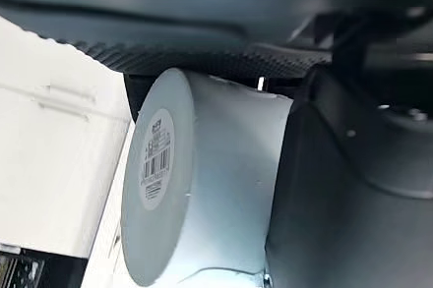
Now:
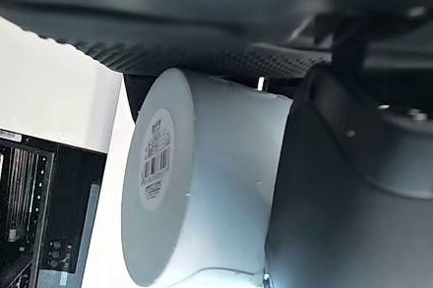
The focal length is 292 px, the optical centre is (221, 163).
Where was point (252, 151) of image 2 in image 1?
moved
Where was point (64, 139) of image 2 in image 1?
[49, 248]
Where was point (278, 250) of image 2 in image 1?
on the gripper
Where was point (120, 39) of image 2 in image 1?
on the gripper
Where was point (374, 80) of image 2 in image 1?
on the gripper
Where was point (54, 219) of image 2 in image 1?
out of view
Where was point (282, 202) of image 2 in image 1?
on the gripper
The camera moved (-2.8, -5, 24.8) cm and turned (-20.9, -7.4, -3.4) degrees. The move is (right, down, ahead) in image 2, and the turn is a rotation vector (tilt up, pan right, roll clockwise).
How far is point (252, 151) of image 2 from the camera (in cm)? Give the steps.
Match in image 1: it moved, so can't triangulate
Depth ≈ 7.2 cm
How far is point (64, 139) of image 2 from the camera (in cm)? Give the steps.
Match in image 1: (49, 248)
Lens distortion: small
Corrected for the turn = (49, 248) rotated by (20.9, 7.4, 3.4) degrees = (100, 129)
Shift in x = 100 - 64 = 36 px
Pixels from centre = 100 - 221 = -121 px
Depth = (focal length * move right - pixels from centre * move ahead) / shift = (292 * (-2.8) - (-121) * 24.8) / 36 = (-817.6 - (-3000.8)) / 36 = 2183.2 / 36 = 60.6 cm
